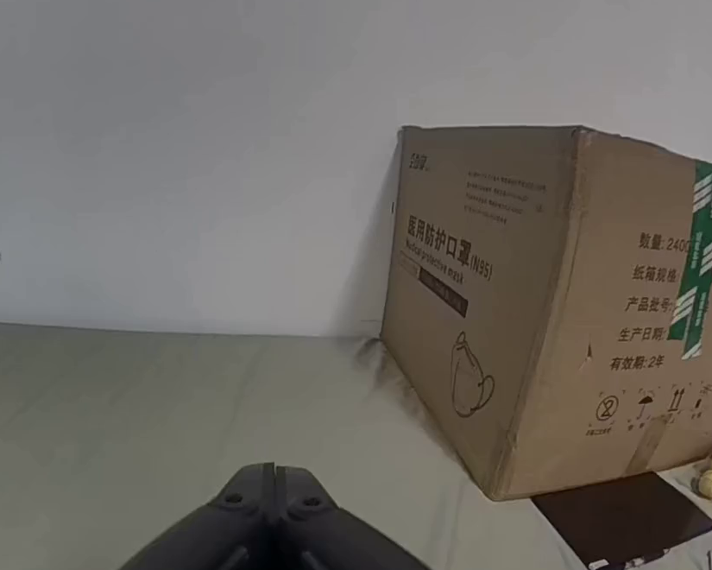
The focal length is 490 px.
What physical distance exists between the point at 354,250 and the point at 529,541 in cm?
74.1

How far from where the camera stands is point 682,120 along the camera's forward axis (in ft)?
4.129

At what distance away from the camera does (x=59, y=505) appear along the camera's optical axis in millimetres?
476

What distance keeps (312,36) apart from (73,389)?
2.797 feet

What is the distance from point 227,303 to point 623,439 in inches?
33.10

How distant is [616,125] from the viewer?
1.209 meters

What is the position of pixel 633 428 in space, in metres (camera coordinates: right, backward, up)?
(0.427, -0.664, -0.216)

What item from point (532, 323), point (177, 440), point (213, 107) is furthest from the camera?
point (213, 107)

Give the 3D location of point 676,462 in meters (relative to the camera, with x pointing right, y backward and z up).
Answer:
(0.577, -0.731, -0.310)

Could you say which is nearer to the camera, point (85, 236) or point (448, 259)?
point (448, 259)

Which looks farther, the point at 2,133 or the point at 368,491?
the point at 2,133

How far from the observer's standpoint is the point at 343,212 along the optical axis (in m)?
1.099

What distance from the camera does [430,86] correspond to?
1.062 m

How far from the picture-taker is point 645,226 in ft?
1.847

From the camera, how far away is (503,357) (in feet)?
2.164

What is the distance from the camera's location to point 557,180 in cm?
55.3

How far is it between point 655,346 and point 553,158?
309mm

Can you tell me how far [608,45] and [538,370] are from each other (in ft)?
3.376

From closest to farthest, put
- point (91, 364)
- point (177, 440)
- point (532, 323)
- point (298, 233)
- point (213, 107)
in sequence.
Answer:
point (532, 323) < point (177, 440) < point (91, 364) < point (213, 107) < point (298, 233)

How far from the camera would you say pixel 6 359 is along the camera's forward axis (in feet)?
2.526

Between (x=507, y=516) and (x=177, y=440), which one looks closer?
(x=507, y=516)

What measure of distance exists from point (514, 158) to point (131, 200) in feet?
2.527

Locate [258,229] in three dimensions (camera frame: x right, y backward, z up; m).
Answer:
(-0.213, -1.059, 0.123)
